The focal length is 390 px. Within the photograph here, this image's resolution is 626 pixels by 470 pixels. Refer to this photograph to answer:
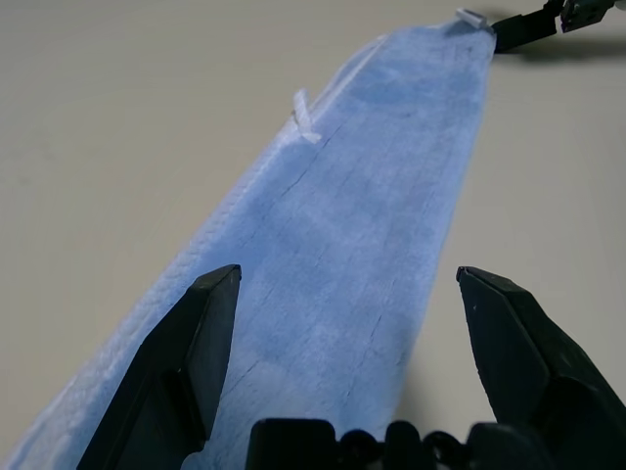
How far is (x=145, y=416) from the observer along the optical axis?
0.216ft

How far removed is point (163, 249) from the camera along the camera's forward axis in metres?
0.187

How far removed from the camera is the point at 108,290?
0.172 meters

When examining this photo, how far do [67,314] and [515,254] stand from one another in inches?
8.09

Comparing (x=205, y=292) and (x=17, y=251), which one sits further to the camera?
(x=17, y=251)

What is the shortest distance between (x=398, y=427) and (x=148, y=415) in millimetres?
43

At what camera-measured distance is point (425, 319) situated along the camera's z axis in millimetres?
165

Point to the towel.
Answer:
[363,224]

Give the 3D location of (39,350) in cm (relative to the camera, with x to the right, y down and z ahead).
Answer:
(-11.1, 4.5, 15.6)

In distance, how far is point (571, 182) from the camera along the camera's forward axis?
8.51 inches

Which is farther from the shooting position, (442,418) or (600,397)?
(442,418)

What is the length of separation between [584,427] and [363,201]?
15.4cm

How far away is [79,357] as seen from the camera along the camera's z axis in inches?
6.06

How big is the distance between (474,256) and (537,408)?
0.399ft

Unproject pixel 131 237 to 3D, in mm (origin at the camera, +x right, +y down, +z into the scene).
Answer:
(-90, 0, 191)

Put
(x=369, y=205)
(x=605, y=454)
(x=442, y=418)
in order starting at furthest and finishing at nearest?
(x=369, y=205)
(x=442, y=418)
(x=605, y=454)

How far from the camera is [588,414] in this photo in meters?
0.065

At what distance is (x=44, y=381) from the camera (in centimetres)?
14.9
